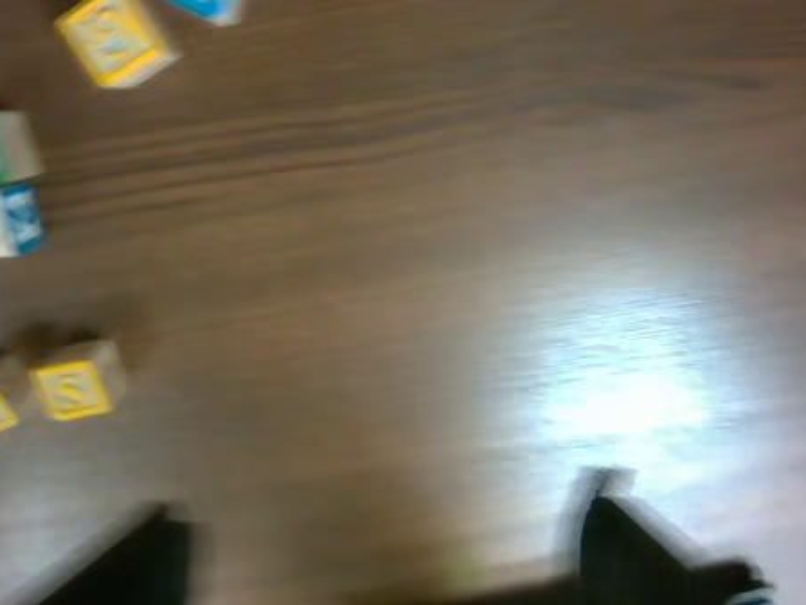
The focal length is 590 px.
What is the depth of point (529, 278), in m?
0.325
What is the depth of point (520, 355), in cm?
34.2
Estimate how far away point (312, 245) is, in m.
0.314
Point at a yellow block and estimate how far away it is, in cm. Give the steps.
Pixel: (71, 388)
Opposite edges: (40, 397), (102, 385)
Span in pixels = √((102 − 40)² + (397 − 385)²) = 63 px
Physical span ≈ 3.3 cm
Depth = focal length × physical span ÷ span in pixels = 590 × 3.3 ÷ 63 = 30.9 cm
